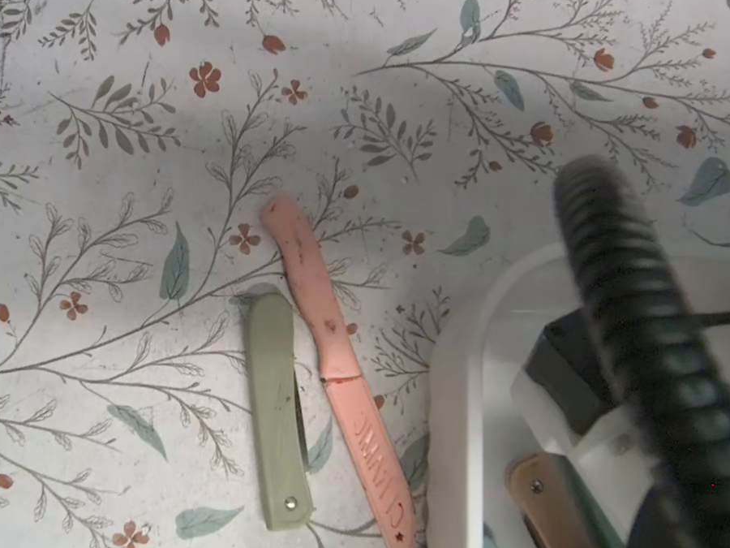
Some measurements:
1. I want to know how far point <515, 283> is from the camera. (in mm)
Estimated at 226 millimetres.
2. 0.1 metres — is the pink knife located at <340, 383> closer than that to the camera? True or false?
false
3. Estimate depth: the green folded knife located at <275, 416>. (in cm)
Its depth is about 24.4 centimetres.
